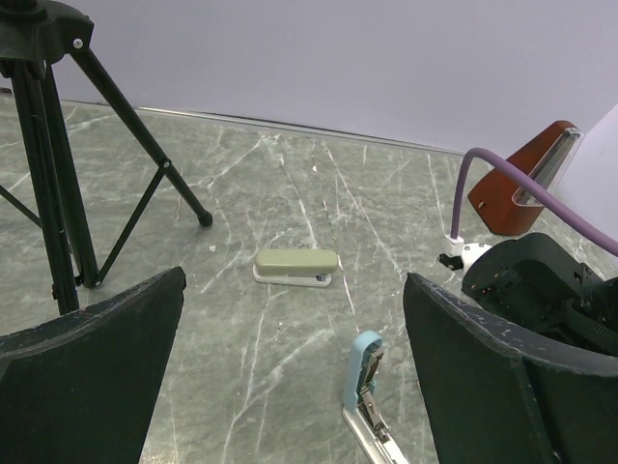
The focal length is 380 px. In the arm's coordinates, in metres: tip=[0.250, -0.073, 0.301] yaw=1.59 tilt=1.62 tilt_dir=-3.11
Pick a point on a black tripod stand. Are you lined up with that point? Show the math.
Black tripod stand: pixel (42, 31)
Where the gripper would land, going straight down: (211, 451)
Offset right in the image ≈ -0.149 m
Offset up in the image ≈ 0.134 m
Image right, in the arm's axes = (cos(yaw), sin(yaw)) = (cos(1.59), sin(1.59)) = (-0.019, 1.000)
Image up, in the arm's axes = (-sin(yaw), cos(yaw)) = (-1.000, -0.019)
Move = offset right × image right + offset up × image up = -0.149 × (-0.019, 1.000) + 0.134 × (-1.000, -0.019) = (-0.131, -0.152) m
Target = tip + move = (0.250, -0.073) + (-0.131, -0.152) = (0.119, -0.225) m
Length of the move = √((-0.131)² + (-0.152)²) = 0.201 m
Lined up (within 0.02 m)? 0.201 ≥ 0.02, so no
